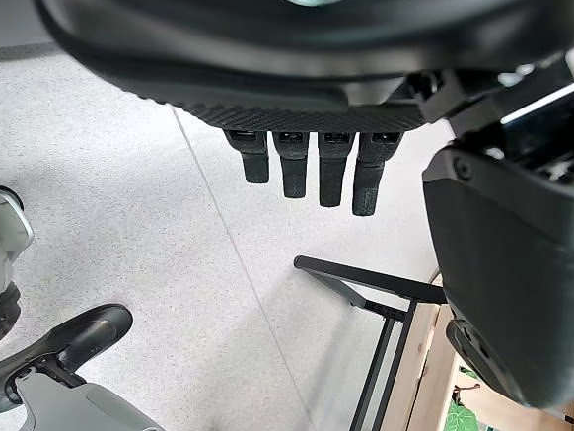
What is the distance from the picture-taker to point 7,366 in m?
0.424

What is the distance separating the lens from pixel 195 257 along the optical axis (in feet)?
1.938

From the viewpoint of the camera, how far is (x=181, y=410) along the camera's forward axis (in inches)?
22.70

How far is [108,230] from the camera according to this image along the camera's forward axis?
1.676 ft

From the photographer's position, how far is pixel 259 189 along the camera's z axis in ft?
2.206

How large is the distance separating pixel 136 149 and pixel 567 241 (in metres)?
0.578

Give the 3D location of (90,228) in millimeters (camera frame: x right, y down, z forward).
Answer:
(-308, 20, 496)

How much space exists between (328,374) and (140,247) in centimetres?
61.5

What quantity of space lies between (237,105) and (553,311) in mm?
78

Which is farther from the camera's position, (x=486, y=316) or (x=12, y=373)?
(x=12, y=373)

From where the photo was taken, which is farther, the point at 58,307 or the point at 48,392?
the point at 58,307

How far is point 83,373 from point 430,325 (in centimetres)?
54.8

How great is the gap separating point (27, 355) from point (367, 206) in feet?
1.734

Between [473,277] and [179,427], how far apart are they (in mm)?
680

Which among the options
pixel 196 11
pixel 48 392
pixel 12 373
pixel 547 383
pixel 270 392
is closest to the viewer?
pixel 196 11

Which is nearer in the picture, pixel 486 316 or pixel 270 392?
pixel 486 316

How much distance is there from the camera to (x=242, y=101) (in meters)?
0.063

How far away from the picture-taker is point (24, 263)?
0.453 m

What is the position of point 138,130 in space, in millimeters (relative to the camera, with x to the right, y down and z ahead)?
(-248, -143, 528)

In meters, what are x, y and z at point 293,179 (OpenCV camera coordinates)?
(0.004, -0.020, 0.163)

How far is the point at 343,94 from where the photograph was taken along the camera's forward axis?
60 millimetres

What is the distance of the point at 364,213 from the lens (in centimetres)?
16.9

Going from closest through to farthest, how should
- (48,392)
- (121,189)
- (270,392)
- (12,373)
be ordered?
(48,392) → (12,373) → (121,189) → (270,392)
